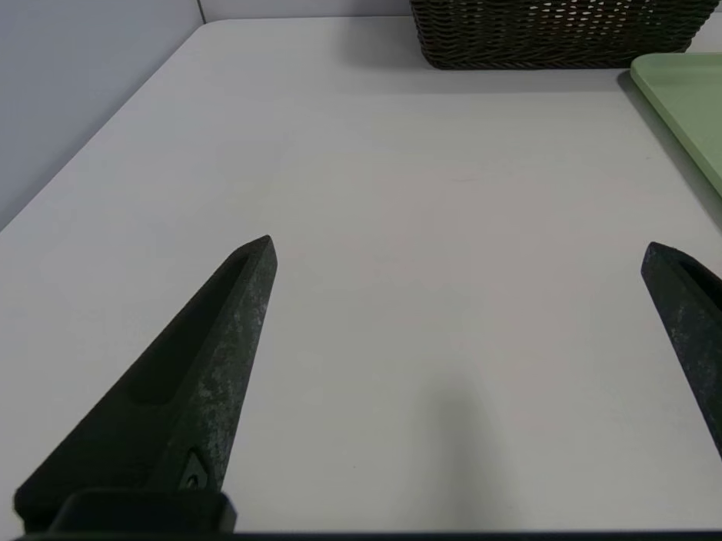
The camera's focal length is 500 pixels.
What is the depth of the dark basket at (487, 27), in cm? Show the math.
True span: about 24.1 cm
Edges: (417, 28), (699, 28)
Apparent span = 699 - 417 = 282 px
Depth = focal length * true span / apparent span = 500 * 24.1 / 282 = 42.7 cm
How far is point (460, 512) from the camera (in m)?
0.17
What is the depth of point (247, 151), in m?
0.35
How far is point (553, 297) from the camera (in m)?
0.24
